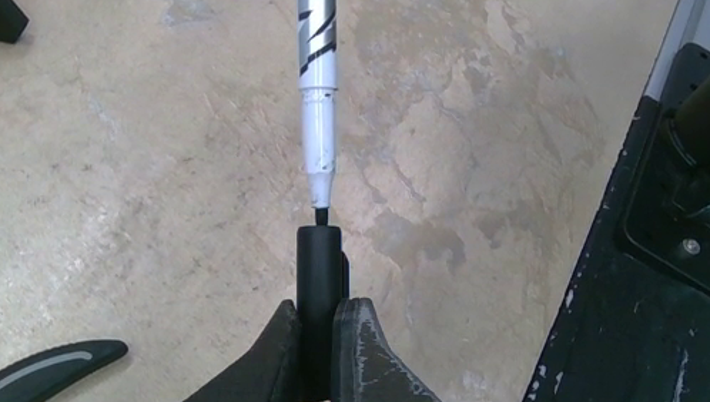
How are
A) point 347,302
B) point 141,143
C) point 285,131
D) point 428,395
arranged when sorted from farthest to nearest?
point 285,131 > point 141,143 > point 347,302 > point 428,395

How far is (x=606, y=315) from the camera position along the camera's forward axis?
11.58 inches

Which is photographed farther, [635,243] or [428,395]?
[635,243]

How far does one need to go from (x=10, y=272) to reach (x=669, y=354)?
0.958ft

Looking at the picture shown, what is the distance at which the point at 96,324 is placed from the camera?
235 millimetres

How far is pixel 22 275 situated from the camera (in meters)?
0.238

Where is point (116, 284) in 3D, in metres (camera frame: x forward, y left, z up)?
(0.245, 0.096, -0.033)

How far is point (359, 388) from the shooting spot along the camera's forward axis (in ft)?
0.299

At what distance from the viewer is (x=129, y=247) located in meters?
0.255

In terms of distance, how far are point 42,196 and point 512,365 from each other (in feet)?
0.707

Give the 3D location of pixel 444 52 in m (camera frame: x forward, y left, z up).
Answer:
(0.371, -0.054, 0.090)

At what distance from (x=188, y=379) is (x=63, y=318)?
0.175 ft

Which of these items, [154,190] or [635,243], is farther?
[635,243]

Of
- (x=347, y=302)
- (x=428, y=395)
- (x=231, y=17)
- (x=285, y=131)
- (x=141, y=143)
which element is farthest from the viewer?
(x=231, y=17)

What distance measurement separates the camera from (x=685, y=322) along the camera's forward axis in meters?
0.300

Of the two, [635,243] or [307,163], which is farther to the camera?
[635,243]

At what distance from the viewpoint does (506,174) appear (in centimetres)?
33.1

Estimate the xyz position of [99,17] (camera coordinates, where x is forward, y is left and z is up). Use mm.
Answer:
(318, 132, 94)

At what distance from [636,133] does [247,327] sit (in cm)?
26.8

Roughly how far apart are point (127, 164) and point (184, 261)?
0.055 metres

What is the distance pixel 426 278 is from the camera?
0.283m

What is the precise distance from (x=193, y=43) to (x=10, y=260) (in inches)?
5.69

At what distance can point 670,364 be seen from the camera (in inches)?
11.22
